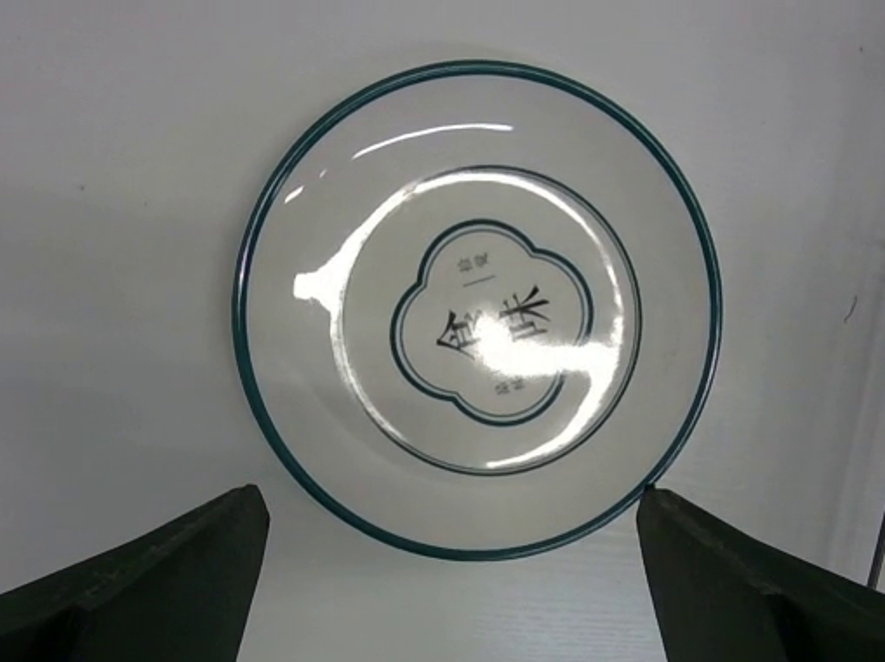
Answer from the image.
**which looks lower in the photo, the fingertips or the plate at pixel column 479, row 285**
the fingertips

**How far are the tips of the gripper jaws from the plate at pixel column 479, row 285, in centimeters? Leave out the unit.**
13

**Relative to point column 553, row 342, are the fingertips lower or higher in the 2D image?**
lower

